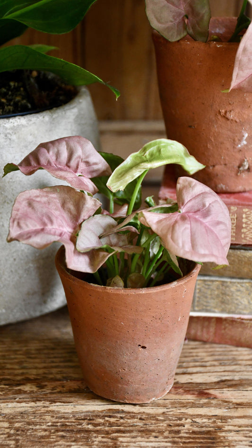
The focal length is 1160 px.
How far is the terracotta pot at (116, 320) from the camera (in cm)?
89.9
